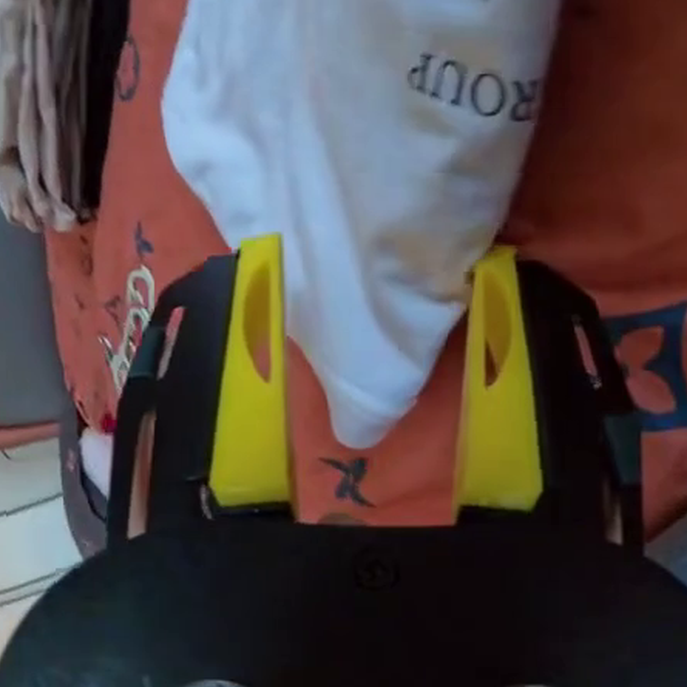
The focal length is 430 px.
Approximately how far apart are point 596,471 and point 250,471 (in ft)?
0.197

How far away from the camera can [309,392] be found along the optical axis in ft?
0.828

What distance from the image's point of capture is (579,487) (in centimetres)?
6.8

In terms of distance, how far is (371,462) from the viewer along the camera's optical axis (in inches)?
9.75

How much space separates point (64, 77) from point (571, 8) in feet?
1.618

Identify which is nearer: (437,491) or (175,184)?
(437,491)

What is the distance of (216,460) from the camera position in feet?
0.245

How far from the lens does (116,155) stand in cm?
41.8

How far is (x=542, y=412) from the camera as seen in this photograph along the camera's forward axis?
3.07 inches

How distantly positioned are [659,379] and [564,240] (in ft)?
0.193

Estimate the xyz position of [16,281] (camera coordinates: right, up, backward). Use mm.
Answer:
(-885, 115, -979)

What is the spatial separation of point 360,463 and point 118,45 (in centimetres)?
47.3

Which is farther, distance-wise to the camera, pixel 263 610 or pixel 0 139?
pixel 0 139

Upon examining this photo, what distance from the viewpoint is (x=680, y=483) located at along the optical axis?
0.430 ft

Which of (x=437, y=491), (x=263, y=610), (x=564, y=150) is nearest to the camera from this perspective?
(x=263, y=610)

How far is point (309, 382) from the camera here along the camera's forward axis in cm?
24.9

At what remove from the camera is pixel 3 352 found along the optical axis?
110.3 cm

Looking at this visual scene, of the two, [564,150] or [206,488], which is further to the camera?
[564,150]

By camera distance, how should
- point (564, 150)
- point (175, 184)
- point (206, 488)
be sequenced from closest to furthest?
point (206, 488) < point (564, 150) < point (175, 184)

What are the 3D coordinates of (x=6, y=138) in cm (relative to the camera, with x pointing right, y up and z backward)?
(-37.9, 19.9, -35.7)

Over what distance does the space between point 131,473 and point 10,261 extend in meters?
1.209

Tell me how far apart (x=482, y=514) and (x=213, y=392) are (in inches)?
2.09

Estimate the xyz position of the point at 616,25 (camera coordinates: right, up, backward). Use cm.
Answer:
(8.2, 8.9, -8.7)
